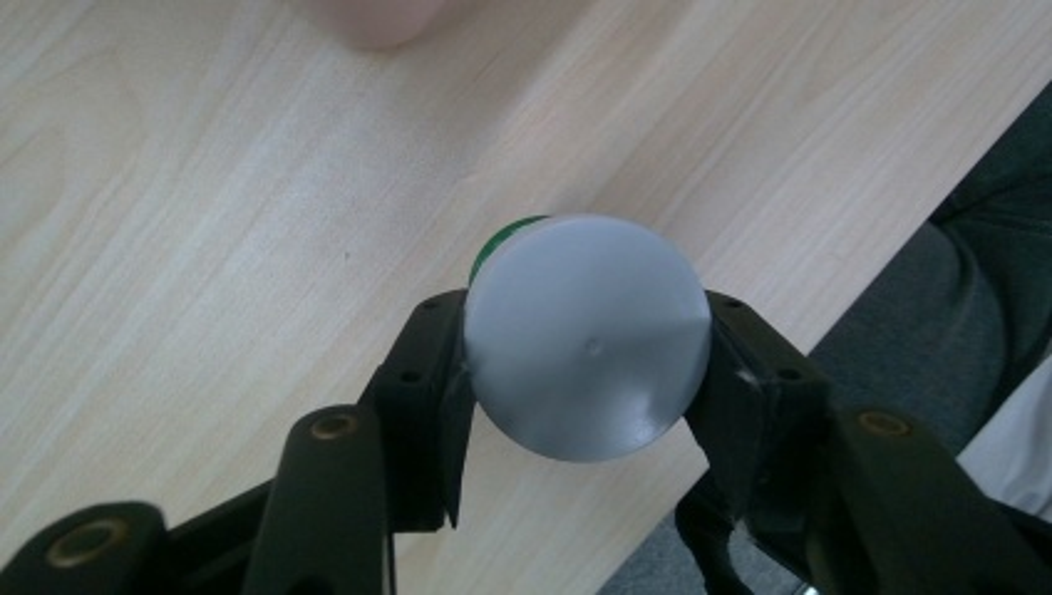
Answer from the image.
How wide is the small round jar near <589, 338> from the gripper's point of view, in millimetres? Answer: 37
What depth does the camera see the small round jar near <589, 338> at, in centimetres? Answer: 7.8
